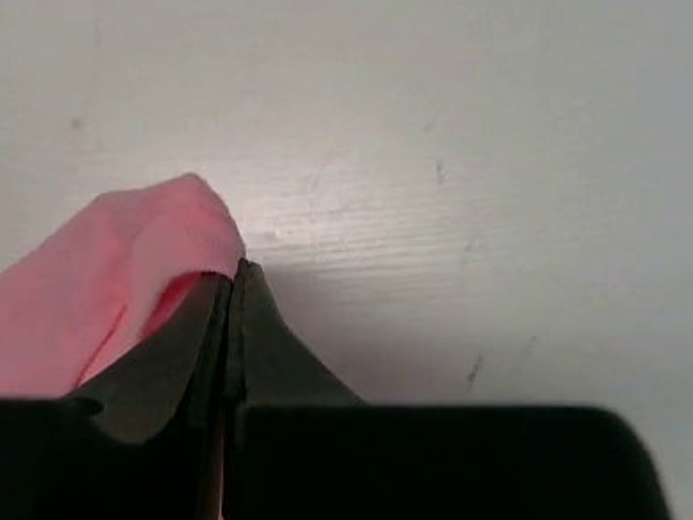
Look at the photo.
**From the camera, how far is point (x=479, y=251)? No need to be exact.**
It's 29 cm away.

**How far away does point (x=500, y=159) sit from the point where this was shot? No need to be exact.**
29 cm or so.

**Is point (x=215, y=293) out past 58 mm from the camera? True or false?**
True

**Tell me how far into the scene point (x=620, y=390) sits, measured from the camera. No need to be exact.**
Its depth is about 28 cm.

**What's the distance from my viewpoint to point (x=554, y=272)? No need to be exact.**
Somewhere near 29 cm.

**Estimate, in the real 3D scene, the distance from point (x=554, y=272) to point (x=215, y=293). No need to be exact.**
The distance is about 20 cm.

